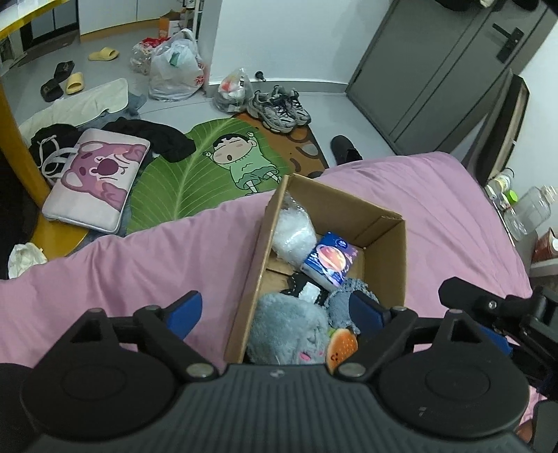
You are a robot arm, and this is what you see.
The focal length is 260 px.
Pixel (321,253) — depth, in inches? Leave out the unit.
11.9
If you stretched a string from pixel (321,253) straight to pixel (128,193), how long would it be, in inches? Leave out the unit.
26.3
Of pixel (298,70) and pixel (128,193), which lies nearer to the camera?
pixel (128,193)
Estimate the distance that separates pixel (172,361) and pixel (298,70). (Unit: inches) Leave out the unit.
56.8
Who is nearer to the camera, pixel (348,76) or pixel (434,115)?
pixel (434,115)
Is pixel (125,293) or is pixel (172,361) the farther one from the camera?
pixel (125,293)
